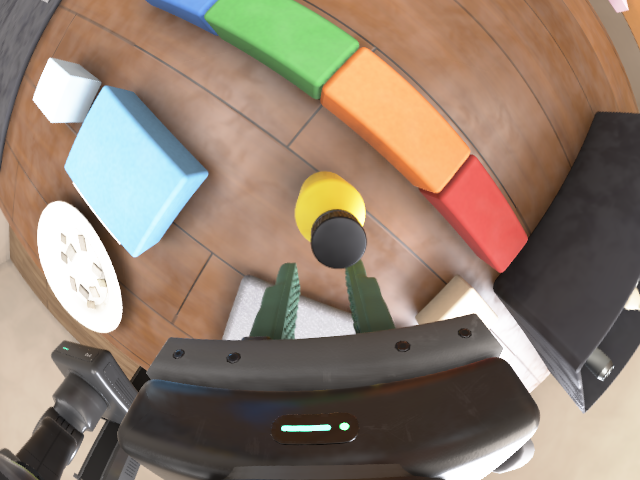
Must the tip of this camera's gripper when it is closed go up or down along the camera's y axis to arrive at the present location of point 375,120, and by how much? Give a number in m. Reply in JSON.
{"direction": "up", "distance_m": 0.112}

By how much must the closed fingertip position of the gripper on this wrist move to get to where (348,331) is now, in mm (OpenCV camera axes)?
(32, 86, 117)

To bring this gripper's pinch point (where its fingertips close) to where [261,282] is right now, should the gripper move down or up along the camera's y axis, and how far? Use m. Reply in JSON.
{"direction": "down", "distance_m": 0.024}

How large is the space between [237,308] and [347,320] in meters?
0.126

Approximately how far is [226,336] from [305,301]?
11.4cm

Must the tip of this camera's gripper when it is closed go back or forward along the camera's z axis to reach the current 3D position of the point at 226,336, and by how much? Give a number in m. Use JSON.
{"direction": "forward", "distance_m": 0.117}

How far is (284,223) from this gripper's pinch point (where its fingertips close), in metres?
0.105

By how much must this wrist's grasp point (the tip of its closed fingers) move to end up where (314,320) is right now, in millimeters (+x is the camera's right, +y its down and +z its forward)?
(-7, 69, 110)

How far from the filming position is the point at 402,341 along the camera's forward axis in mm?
67

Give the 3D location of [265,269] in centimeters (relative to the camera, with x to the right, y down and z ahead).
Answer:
(-6.0, 3.2, 26.9)

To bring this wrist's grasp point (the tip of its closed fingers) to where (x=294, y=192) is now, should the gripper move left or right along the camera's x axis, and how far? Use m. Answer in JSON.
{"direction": "left", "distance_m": 0.026}

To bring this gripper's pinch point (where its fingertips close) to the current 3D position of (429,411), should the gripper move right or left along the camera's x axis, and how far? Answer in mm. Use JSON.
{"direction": "right", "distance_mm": 23}

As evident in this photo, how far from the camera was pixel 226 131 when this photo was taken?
0.219 meters

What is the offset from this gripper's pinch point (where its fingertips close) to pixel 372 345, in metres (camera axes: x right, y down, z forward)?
(0.014, 0.009, -0.095)

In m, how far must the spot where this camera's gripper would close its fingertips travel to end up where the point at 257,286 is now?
0.120

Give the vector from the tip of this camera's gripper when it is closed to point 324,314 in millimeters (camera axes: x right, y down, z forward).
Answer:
(4, 61, 108)

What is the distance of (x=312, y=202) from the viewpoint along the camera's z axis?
0.478 feet

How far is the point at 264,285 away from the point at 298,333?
0.072 m

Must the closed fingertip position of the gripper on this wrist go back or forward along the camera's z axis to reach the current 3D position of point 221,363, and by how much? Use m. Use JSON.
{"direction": "back", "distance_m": 0.098}

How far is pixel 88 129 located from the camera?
15.6 centimetres
